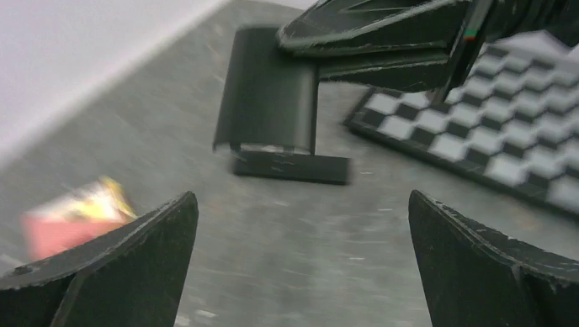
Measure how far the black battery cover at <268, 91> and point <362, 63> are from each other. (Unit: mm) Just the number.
46
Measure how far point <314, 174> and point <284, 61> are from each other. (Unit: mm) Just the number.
304
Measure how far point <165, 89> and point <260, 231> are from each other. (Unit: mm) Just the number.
314
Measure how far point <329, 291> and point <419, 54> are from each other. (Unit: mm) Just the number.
267
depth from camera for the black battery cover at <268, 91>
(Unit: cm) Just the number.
14.5
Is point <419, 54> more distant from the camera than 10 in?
no
